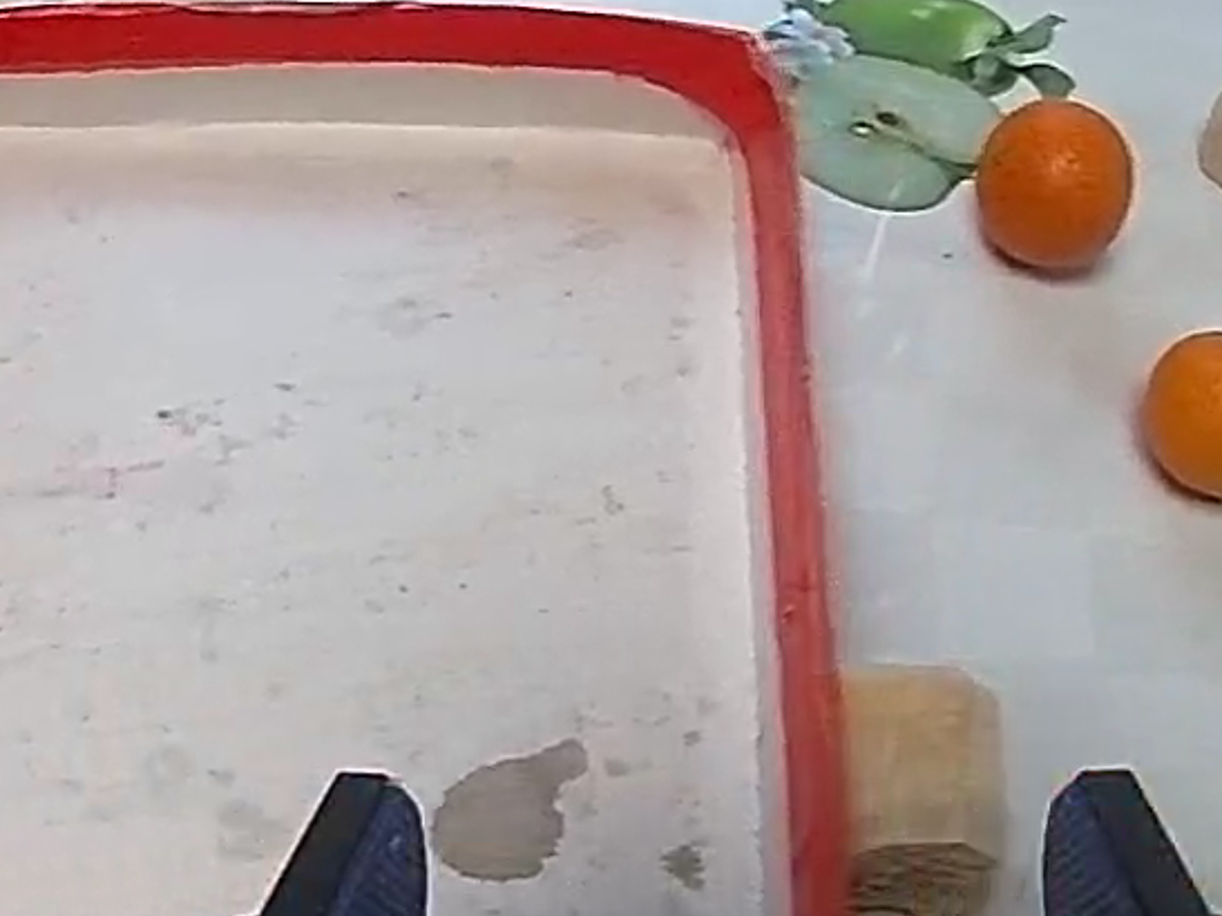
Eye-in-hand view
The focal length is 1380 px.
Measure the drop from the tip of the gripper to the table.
I'd estimate 8 cm.
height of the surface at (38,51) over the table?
Its height is 2 cm.
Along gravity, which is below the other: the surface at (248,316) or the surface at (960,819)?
It's the surface at (248,316).
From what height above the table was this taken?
It's 20 cm up.
